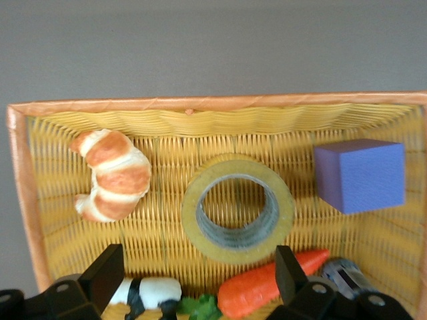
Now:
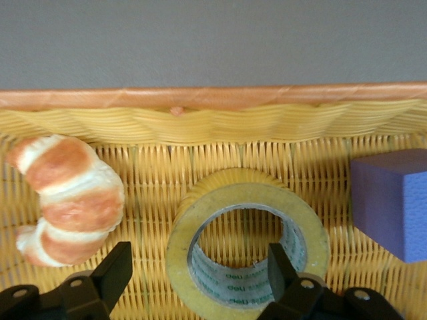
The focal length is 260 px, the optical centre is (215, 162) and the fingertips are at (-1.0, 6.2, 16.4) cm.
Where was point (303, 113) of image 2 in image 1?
[274, 112]
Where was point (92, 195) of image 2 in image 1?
[131, 169]
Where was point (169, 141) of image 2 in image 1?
[182, 134]
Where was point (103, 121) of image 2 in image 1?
[139, 119]
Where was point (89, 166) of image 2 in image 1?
[128, 150]
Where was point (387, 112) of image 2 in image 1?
[332, 112]
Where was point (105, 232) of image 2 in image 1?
[138, 196]
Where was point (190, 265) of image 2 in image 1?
[198, 218]
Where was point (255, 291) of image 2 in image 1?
[244, 240]
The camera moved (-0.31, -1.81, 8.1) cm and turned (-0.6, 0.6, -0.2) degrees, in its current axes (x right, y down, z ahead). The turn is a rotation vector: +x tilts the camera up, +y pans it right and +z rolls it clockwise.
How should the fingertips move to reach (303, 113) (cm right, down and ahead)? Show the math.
Match in image 1: (274, 112)
Lens distortion: small
Without the rotation = (274, 112) rotated by (0.6, -0.6, 0.2) degrees = (271, 109)
Shift in x = 271 - 303 = -32 px
Pixels from centre = 271 - 215 = 56 px
Depth = (focal length × move right - pixels from centre × move ahead) / shift = (260 × (-0.31) - 56 × 8.1) / (-32) = (-80.6 - 453.6) / (-32) = -534.2 / (-32) = 16.7 cm
Right of the camera = (x - centre x) × depth / focal length = (303 - 215) × 16.7 / 260 = 5.7 cm
Down from the camera = (y - centre y) × depth / focal length = (113 - 162) × 16.7 / 260 = -3.1 cm
Offset = (right, down, depth) - fingertips = (5.7, -3.1, 16.7) - (-1.0, 6.2, 16.4) = (6.7, -9.3, 0.3) cm
Between the fingers? no
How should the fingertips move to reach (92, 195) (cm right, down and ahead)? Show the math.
Match in image 1: (131, 169)
Lens distortion: small
Without the rotation = (131, 169) rotated by (0.6, -0.6, 0.2) degrees = (128, 166)
Shift in x = 128 - 92 = 36 px
Pixels from centre = 128 - 215 = -87 px
Depth = (focal length × move right - pixels from centre × move ahead) / shift = (260 × (-0.31) - (-87) × 8.1) / 36 = (-80.6 - (-704.7)) / 36 = 624.1 / 36 = 17.3 cm
Right of the camera = (x - centre x) × depth / focal length = (92 - 215) × 17.3 / 260 = -8.2 cm
Down from the camera = (y - centre y) × depth / focal length = (195 - 162) × 17.3 / 260 = 2.2 cm
Offset = (right, down, depth) - fingertips = (-8.2, 2.2, 17.3) - (-1.0, 6.2, 16.4) = (-7.2, -4.0, 0.9) cm
Between the fingers? no
